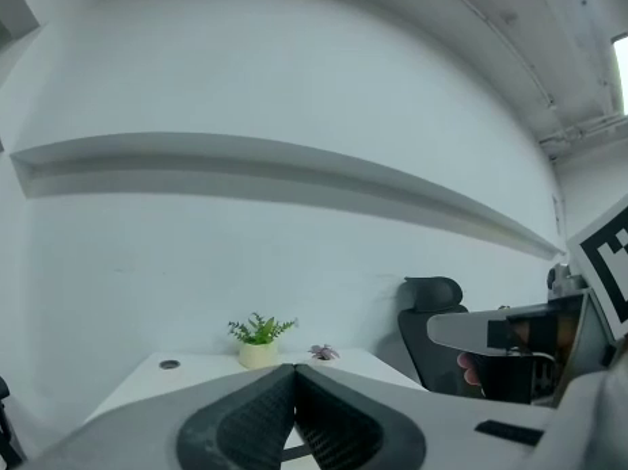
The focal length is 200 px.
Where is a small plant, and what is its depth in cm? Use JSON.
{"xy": [261, 331], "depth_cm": 64.2}
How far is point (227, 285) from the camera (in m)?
0.70
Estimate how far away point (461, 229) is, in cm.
105.8
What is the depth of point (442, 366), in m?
0.67
